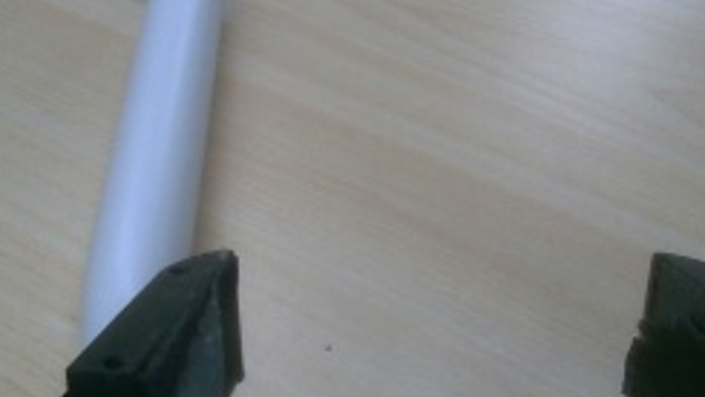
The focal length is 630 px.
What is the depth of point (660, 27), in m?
0.228
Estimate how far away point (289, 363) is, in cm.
15.7
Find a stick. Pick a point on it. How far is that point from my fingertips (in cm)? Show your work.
Where the fingertips would meet: pixel (431, 283), depth ≈ 11.2 cm
Stick: pixel (156, 136), depth ≈ 17.3 cm
Forward = object depth - fingertip depth = 17.3 - 11.2 = 6.1 cm
Right of the fingertips ≈ -7.1 cm
Down from the fingertips ≈ -3.7 cm
Straight-line distance = √(forward² + right² + down²) = √(6.1² + (-7.1)² + (-3.7)²) = 10.1 cm
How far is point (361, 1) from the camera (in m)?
0.238
